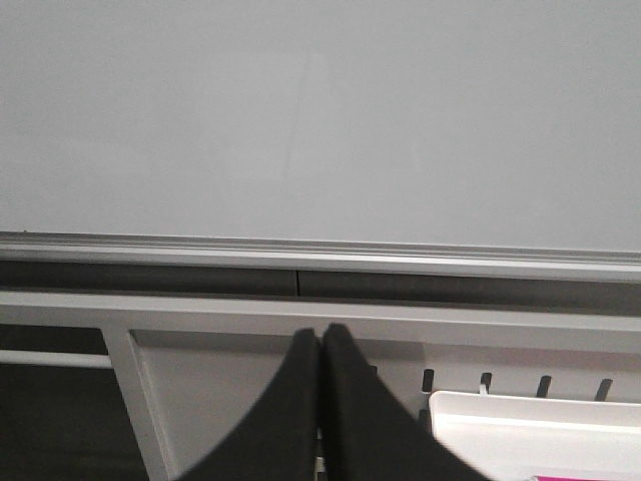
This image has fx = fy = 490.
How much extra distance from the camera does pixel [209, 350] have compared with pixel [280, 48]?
11.4 centimeters

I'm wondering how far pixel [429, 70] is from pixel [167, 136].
14.4 centimeters

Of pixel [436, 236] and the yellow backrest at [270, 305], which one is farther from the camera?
Not in view

